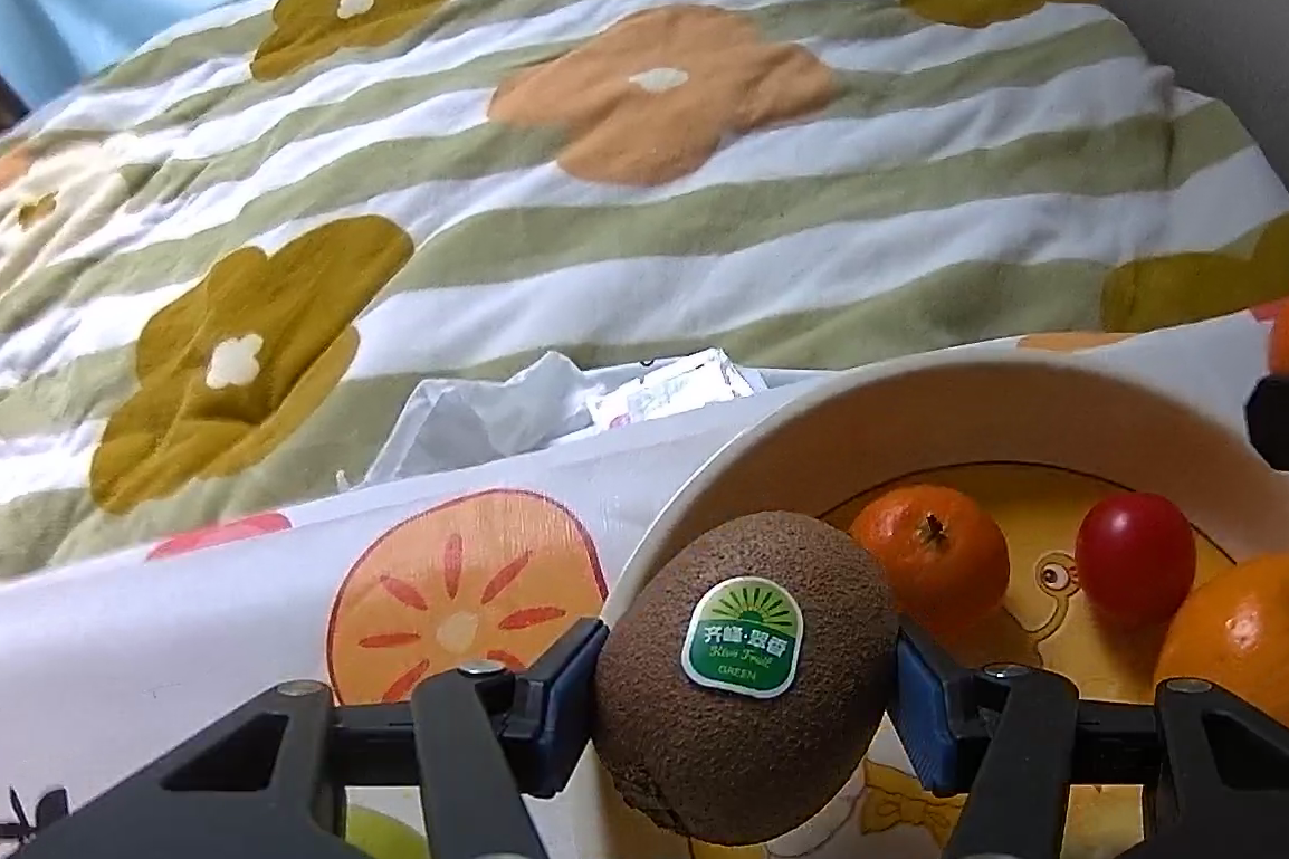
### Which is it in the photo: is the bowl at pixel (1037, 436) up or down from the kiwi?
up

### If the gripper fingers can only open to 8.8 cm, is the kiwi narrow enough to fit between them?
yes

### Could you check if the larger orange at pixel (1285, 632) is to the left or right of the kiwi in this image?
right

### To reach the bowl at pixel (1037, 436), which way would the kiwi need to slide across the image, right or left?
right

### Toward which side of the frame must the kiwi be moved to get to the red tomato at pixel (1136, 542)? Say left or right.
right

